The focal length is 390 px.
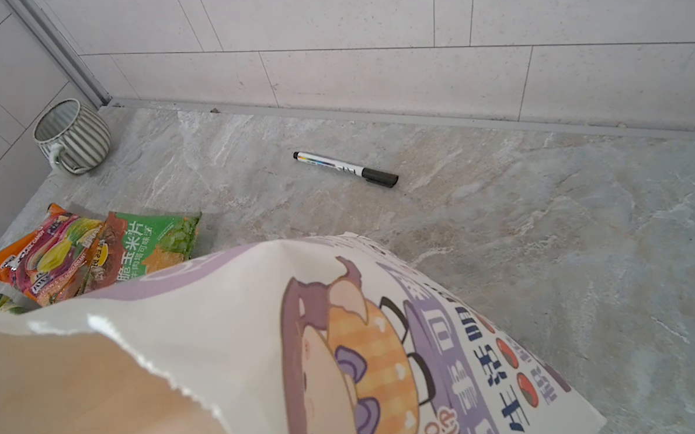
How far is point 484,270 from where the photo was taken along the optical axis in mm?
384

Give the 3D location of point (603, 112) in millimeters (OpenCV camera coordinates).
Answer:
(272, -102, 468)

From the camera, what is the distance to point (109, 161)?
60.8cm

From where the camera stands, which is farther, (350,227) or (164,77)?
(164,77)

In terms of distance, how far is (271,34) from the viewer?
1.712 feet

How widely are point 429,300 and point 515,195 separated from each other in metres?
0.292

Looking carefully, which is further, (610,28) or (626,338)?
(610,28)

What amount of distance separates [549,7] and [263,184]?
34.4 centimetres

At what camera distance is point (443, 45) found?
46.3cm

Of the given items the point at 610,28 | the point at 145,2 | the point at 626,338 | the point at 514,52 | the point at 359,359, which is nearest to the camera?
the point at 359,359

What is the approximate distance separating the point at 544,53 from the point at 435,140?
128 millimetres

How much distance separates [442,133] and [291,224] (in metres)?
0.206

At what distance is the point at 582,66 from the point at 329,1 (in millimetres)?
271

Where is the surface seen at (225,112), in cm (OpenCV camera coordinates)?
(-19.5, -14.9, 60.7)

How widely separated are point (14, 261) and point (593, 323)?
662mm

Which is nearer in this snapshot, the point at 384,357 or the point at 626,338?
the point at 384,357

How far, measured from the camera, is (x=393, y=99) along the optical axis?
53.8 cm

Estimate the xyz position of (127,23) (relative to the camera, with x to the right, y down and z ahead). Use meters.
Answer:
(-0.338, -0.275, 0.585)

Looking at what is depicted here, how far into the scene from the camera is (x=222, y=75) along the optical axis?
0.606m

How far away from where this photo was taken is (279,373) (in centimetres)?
8.7

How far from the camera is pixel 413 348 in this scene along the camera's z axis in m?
0.143

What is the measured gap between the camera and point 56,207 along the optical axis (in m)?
0.536

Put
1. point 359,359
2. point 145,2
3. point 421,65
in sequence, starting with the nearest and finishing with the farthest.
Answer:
1. point 359,359
2. point 421,65
3. point 145,2
